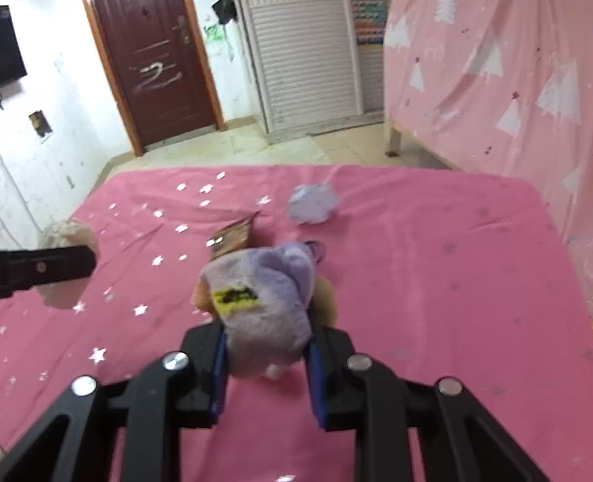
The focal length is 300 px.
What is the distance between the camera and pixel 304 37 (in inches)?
69.33

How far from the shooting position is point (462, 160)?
119.4 cm

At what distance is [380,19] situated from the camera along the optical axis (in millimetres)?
1800

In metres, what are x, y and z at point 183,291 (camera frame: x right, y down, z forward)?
(-0.089, 0.040, 0.226)

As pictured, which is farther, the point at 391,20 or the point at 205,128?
the point at 205,128

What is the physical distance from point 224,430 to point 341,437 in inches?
2.52

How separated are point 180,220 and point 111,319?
0.425 feet

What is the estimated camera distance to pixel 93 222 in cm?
32.5

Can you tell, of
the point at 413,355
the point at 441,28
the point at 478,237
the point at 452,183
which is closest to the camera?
the point at 413,355

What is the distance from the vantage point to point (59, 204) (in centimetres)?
152.4

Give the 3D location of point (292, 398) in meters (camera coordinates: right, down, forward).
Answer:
(-0.001, 0.089, 0.156)

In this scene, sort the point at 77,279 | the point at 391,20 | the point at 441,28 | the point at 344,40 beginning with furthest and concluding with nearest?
1. the point at 344,40
2. the point at 391,20
3. the point at 441,28
4. the point at 77,279

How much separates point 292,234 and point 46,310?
0.255m

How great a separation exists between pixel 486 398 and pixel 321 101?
227.5cm

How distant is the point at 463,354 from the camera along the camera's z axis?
0.523 ft

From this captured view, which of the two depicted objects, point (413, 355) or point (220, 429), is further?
point (413, 355)

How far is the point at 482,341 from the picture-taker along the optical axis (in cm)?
16.2

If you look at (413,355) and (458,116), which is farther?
(458,116)

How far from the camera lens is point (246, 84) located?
2336 millimetres

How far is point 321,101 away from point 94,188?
1.959m

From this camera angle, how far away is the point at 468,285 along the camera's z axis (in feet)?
0.645

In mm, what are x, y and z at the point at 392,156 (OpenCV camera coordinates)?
(634, -539, 1854)

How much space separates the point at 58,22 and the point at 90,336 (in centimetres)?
294.7
